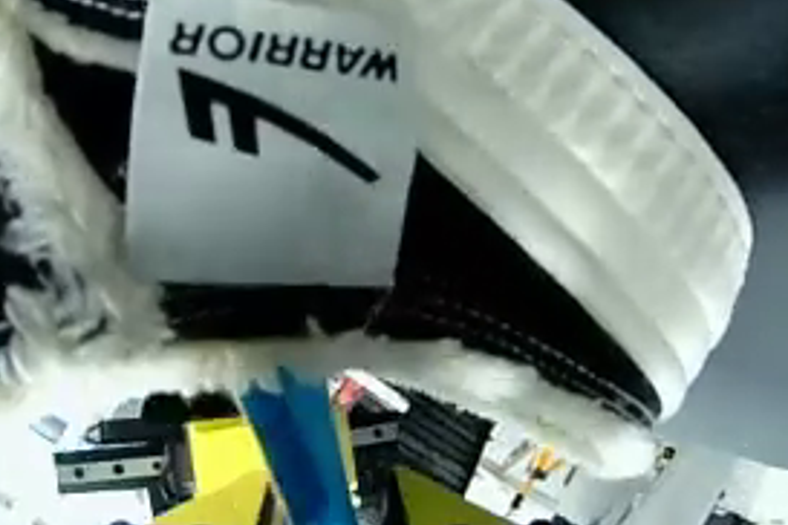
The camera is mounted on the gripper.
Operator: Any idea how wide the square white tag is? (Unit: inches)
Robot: About 1.5 inches
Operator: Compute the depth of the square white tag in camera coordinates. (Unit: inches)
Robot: About 3.1 inches
